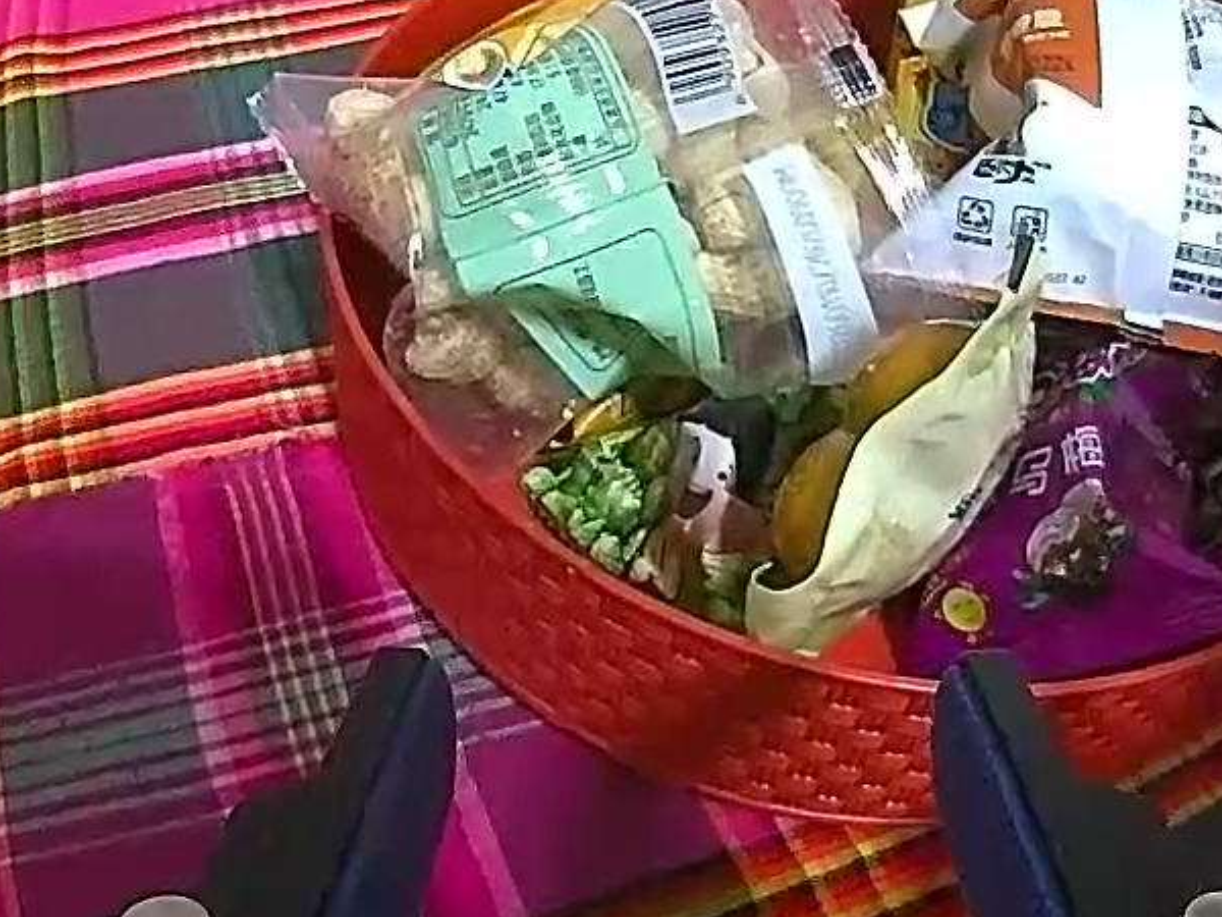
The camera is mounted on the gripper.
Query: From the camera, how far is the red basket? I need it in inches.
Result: 6.9 inches.
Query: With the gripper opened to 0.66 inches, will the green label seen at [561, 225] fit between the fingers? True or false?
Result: False.
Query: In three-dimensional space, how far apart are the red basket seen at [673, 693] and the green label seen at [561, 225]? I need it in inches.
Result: 2.7 inches.
